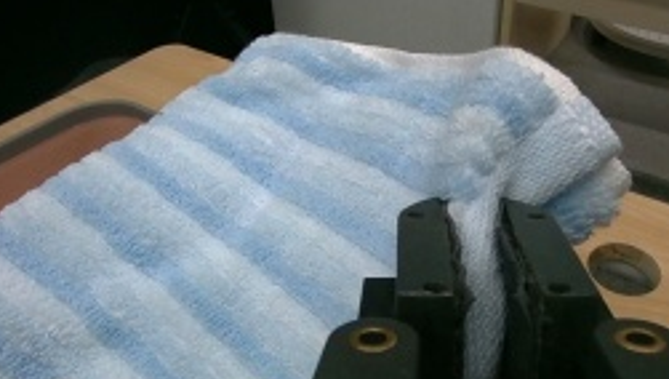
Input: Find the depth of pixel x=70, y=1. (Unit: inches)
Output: 57 inches.
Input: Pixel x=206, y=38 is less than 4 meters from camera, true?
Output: Yes.
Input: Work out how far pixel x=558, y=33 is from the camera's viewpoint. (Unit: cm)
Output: 177 centimeters.
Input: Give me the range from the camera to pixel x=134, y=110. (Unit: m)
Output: 0.42 meters.
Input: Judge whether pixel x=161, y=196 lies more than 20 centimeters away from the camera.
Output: No.
